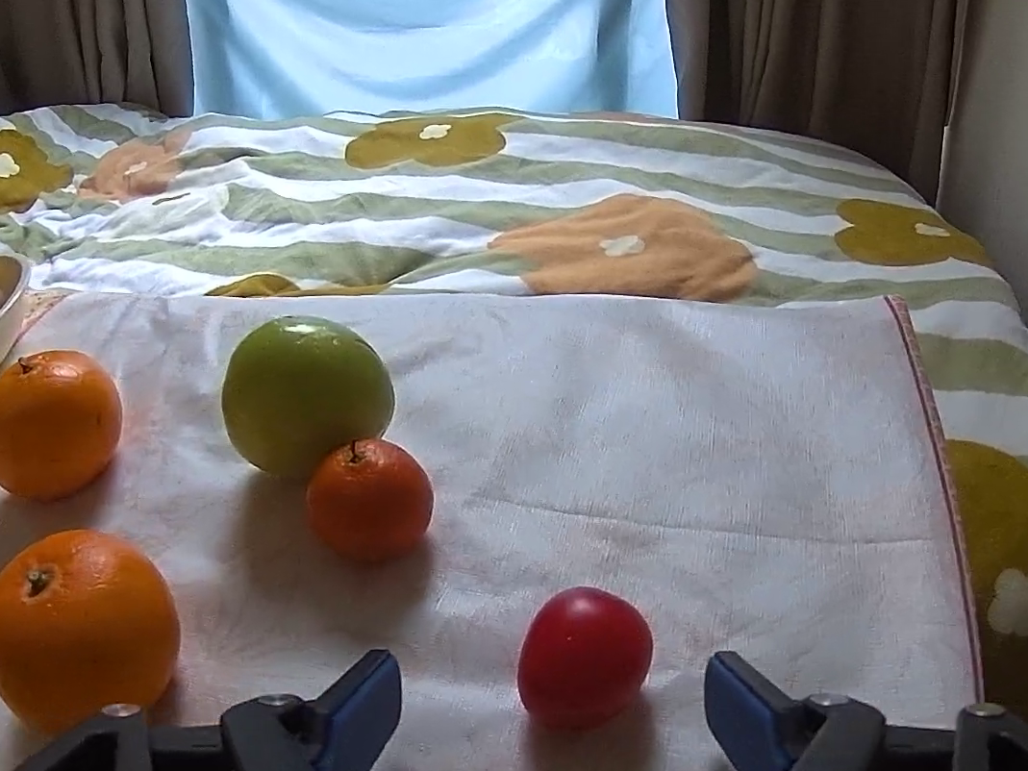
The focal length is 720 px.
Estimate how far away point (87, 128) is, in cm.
117.0
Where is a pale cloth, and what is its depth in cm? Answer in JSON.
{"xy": [636, 443], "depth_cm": 24.0}
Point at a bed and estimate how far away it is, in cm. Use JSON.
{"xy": [443, 184], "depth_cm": 89.1}
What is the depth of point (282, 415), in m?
0.205
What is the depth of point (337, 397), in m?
0.206
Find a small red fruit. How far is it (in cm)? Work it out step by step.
Location: (585, 659)
Edges: (562, 728), (607, 593)
Size in the image = sqrt((607 - 562)^2 + (728 - 593)^2) = 142 px
True size ≈ 3.4 cm
Depth = focal length * true size / size in the image = 720 * 3.4 / 142 = 17.2 cm
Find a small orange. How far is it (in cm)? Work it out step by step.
Location: (368, 501)
Edges: (307, 507), (433, 495)
Size in the image = sqrt((433 - 307)^2 + (507 - 495)^2) = 127 px
True size ≈ 3.7 cm
Depth = focal length * true size / size in the image = 720 * 3.7 / 127 = 21.0 cm
